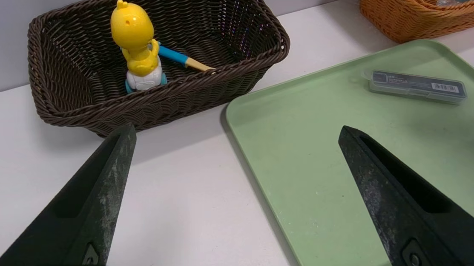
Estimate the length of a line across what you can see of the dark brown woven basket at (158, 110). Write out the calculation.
True size ≈ 30.4 cm
Edge pixels: (29, 82), (284, 29)
Apparent size = sqrt((284 - 29)^2 + (82 - 29)^2) = 260 px
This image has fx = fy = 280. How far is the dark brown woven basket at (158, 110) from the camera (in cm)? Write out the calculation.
Depth = focal length * true size / apparent size = 280 * 30.4 / 260 = 32.7 cm
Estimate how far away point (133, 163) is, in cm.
36.2
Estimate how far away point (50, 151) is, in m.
0.377
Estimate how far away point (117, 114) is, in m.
0.293
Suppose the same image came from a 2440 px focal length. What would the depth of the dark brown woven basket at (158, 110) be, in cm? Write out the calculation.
Depth = focal length * true size / apparent size = 2440 * 30.4 / 260 = 285.3 cm
